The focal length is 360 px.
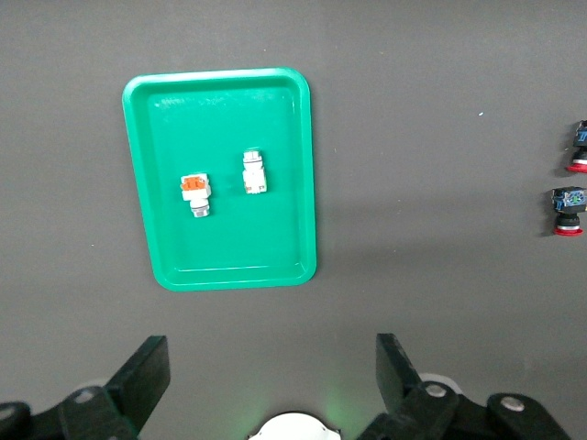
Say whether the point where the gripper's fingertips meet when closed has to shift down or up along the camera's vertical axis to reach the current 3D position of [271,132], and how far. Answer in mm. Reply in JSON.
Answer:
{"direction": "up", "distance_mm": 200}

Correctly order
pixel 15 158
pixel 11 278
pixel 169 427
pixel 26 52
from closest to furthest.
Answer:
pixel 26 52 → pixel 15 158 → pixel 11 278 → pixel 169 427

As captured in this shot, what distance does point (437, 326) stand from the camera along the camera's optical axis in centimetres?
64.4

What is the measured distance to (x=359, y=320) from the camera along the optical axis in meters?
0.64

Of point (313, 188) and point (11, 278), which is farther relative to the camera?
point (11, 278)

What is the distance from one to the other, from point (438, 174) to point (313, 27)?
0.29 meters

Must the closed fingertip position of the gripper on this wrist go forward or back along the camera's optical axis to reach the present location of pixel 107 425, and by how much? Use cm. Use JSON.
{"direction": "back", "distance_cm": 7.7}

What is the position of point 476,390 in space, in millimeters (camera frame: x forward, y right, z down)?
(689, 352, 327)

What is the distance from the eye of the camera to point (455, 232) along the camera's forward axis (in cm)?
59.0

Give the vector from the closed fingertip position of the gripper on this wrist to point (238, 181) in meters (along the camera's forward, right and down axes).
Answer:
(0.393, -0.081, -0.129)

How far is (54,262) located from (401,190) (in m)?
0.59

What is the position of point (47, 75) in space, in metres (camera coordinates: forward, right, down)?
(0.508, -0.359, -0.214)

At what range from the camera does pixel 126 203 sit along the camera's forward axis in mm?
566

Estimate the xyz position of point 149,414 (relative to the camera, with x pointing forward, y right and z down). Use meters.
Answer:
(0.129, -0.054, 0.070)

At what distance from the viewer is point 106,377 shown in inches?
26.09

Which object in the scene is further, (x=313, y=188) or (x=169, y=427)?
(x=169, y=427)

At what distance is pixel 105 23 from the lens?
0.49 meters

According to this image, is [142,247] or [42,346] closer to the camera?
[142,247]

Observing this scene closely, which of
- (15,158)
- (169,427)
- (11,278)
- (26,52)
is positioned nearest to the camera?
(26,52)

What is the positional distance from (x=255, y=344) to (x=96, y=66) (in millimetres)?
513

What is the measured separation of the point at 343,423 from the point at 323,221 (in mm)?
424

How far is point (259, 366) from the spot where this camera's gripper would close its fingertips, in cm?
54.0

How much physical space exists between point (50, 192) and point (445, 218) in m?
0.64

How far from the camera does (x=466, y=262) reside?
0.61 metres

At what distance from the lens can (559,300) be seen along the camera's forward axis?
0.63 m

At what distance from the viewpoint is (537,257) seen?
1.992 ft

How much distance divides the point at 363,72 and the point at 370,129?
82 millimetres
